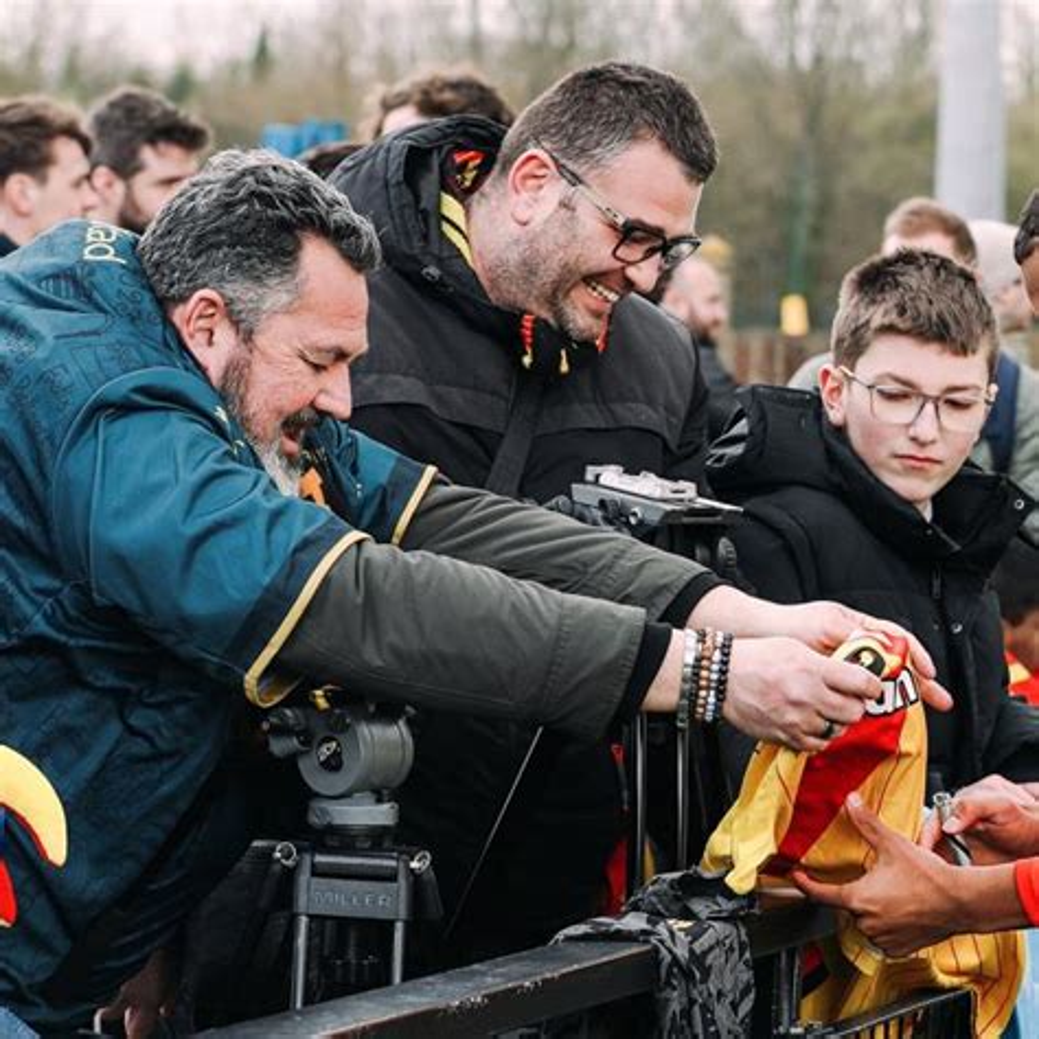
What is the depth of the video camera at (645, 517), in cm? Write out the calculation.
Edge pixels: (553, 501), (737, 576)
Physical size ≈ 31.0 cm
Apparent size = sqrt((737 - 553)^2 + (576 - 501)^2) = 199 px
Focal length ≈ 2250 px
Distance = focal length * physical size / apparent size = 2250 * 31.0 / 199 = 350.5 cm
